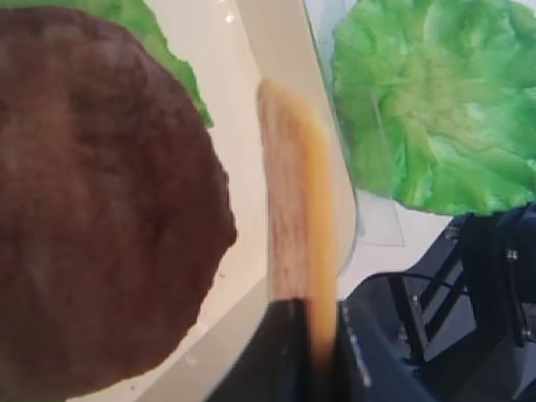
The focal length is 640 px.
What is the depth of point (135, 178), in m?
0.160
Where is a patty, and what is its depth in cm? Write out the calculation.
Location: (38, 195)
Endpoints: (65, 8), (65, 401)
Span in the image = 401 − 8 = 393 px
True span ≈ 9.1 cm
Depth = focal length × true span ÷ span in the image = 640 × 9.1 ÷ 393 = 14.8 cm
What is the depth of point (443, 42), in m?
0.274
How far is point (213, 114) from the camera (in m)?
0.240
